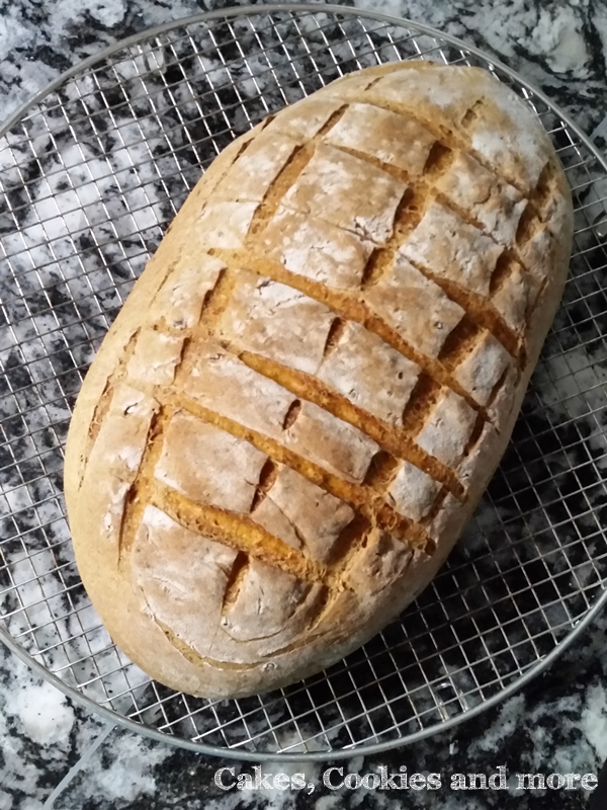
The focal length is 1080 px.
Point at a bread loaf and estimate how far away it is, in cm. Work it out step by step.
Position in the image: (318, 376)
Endpoints: (151, 674), (485, 72)
Span in the image = √((485 − 151)² + (674 − 72)²) = 688 px
True span ≈ 27.5 cm
Depth = focal length × true span / span in the image = 1080 × 27.5 / 688 = 43.2 cm
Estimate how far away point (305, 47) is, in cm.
53.5
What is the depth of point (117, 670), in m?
0.501
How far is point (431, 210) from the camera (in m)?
0.436
